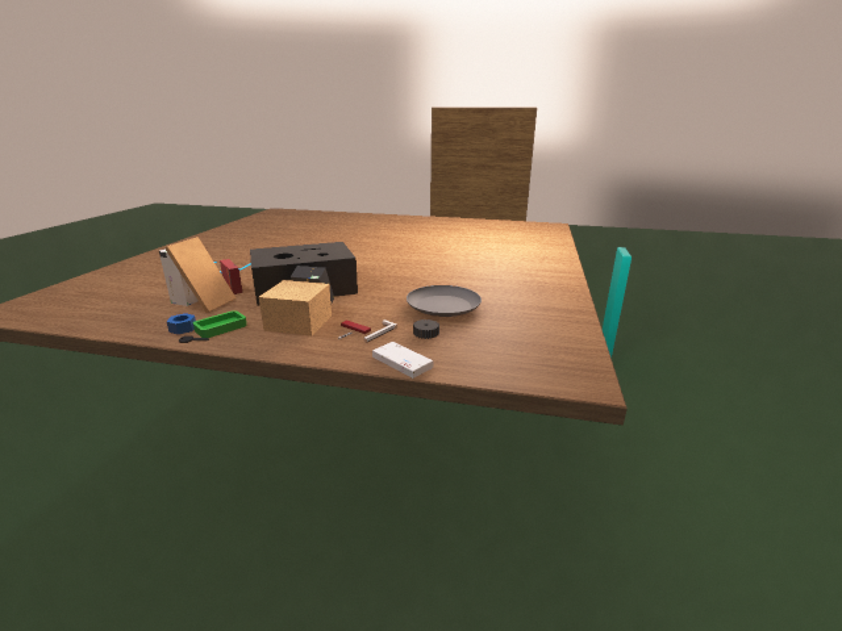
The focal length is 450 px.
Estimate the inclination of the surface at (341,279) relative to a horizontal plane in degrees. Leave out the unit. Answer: 90
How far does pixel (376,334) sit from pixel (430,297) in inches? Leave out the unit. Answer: 7.7
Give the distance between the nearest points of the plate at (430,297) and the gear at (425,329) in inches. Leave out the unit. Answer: 1.0
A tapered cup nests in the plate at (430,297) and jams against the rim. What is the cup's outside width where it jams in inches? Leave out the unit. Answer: 5.6
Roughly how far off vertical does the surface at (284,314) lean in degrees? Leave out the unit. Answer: 0
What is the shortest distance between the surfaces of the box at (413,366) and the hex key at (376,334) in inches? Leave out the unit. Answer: 1.7
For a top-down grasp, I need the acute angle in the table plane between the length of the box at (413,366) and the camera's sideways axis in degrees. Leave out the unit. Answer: 44
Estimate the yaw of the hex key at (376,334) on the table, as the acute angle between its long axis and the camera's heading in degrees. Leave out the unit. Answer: 39
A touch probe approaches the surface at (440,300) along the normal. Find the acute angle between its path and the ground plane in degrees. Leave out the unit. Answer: 88
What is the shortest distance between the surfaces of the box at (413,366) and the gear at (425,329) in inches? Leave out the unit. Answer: 2.1
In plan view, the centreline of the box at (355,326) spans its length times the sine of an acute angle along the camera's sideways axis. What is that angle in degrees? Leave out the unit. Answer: 55
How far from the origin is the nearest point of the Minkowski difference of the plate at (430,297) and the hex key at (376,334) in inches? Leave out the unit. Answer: 2.2
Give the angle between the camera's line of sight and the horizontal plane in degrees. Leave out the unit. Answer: 24
